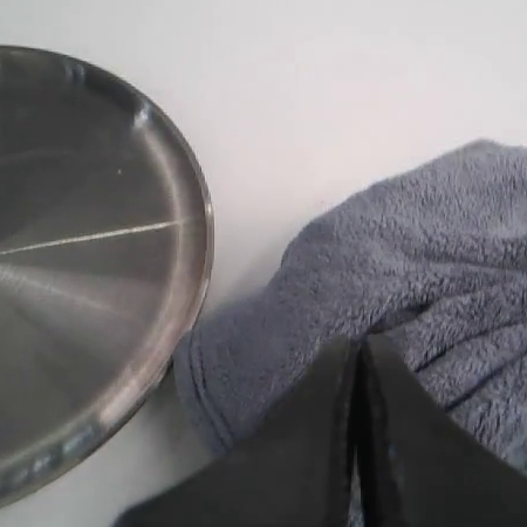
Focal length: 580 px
Does the towel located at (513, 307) appear on the right-hand side relative to the gripper? Yes or no? Yes.
The steel plate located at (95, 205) — how far ahead of the fingertips along the approach axis? Tell me briefly. 0.216 m or so.
What distance along the pointing axis separates the jaws from the towel? Tell me briefly. Close to 0.081 m.
Which way, and how far, should the hand shift sideways to be centered on the steel plate? Tell me briefly. Should be 0.143 m to the left.
